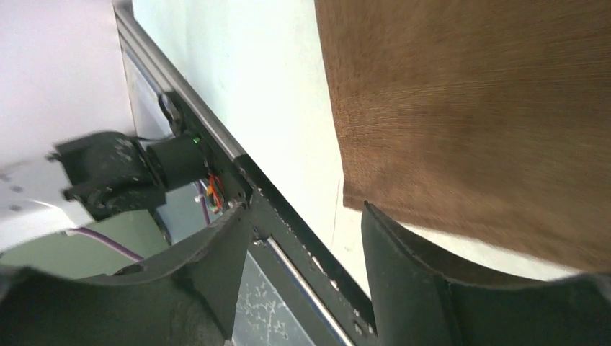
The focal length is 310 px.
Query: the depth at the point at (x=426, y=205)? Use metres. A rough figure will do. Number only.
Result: 0.17
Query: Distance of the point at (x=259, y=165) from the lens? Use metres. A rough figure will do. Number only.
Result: 0.32
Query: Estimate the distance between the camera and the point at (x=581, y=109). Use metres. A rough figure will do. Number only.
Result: 0.11
